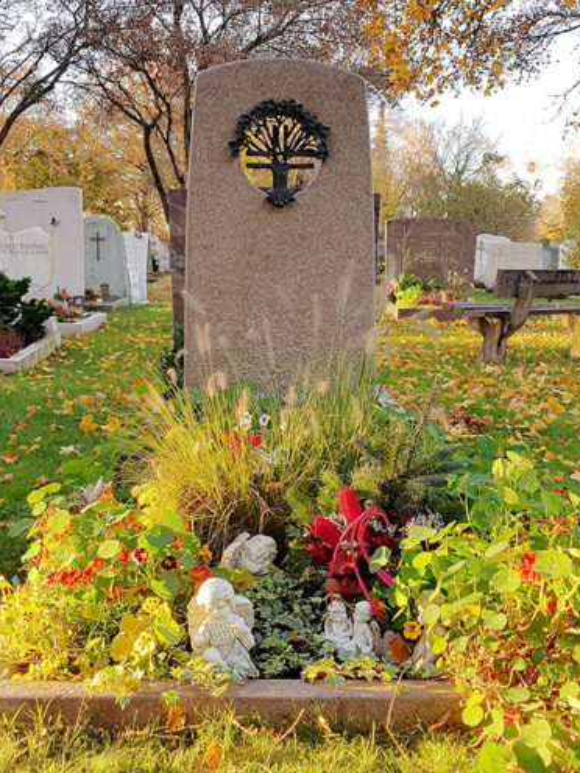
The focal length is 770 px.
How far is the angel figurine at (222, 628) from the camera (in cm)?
246.3
